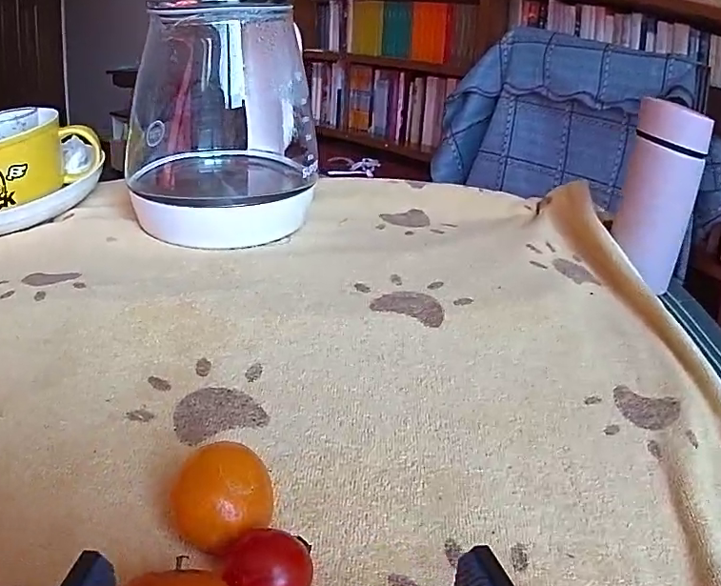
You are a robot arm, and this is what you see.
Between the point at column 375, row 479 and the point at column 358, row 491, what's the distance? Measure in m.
Approx. 0.01 m.
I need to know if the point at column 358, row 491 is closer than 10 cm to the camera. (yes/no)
No.
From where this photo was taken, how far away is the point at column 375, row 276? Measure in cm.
Approx. 39 cm.
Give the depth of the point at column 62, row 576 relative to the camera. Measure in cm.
Approx. 17 cm.
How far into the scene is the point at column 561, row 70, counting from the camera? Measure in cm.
Approx. 107 cm.
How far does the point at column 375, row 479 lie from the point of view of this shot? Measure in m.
Approx. 0.23 m.
